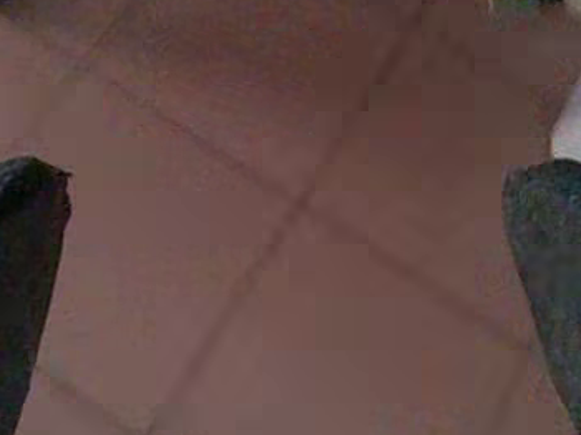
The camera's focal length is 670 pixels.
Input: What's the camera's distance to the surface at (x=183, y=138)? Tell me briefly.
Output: The surface at (x=183, y=138) lies at roughly 773 mm from the camera.
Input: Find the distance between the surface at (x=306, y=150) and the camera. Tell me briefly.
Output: The surface at (x=306, y=150) sits 792 mm from the camera.
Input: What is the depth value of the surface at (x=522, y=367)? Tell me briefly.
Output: In this image, the depth of the surface at (x=522, y=367) is roughly 745 mm.
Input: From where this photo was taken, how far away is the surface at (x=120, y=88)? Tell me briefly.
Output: The camera is separated from the surface at (x=120, y=88) by 780 mm.
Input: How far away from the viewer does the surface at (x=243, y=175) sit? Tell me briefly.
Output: The depth of the surface at (x=243, y=175) is 772 mm.
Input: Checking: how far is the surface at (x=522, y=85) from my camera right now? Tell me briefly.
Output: From where the picture was taken, the surface at (x=522, y=85) is about 847 mm away.
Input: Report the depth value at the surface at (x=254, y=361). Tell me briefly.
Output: The surface at (x=254, y=361) lies at roughly 711 mm from the camera.
